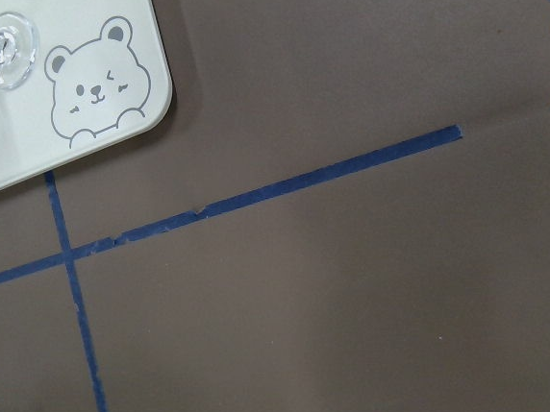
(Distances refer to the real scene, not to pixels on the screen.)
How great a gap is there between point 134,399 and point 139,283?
9.6cm

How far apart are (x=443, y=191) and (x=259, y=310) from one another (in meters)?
0.153

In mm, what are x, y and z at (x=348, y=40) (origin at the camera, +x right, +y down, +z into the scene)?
(51, -114, 309)

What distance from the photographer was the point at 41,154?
1.274 feet

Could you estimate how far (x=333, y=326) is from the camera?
311mm

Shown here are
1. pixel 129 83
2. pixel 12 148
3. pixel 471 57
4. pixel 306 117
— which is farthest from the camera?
pixel 12 148

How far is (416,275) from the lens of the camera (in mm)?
294

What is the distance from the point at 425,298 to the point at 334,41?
185mm

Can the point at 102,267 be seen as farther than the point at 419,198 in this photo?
Yes

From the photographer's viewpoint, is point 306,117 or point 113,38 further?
point 113,38

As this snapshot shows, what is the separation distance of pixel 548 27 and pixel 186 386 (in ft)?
1.150

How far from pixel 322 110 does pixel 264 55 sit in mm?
62

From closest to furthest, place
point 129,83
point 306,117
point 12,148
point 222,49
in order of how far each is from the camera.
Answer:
1. point 306,117
2. point 222,49
3. point 129,83
4. point 12,148

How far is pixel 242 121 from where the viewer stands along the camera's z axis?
333mm

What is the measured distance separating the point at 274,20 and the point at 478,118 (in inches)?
6.20

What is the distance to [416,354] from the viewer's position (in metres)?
0.294

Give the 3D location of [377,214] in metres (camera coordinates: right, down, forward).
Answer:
(0.069, 0.006, 0.302)

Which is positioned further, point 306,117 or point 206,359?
point 206,359

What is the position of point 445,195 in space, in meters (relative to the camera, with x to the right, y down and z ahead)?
(0.110, -0.007, 0.289)

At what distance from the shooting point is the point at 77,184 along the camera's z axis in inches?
14.94

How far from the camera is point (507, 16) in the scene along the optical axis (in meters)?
0.278

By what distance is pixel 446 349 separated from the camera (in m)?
0.288

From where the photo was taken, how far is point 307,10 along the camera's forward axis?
12.54 inches
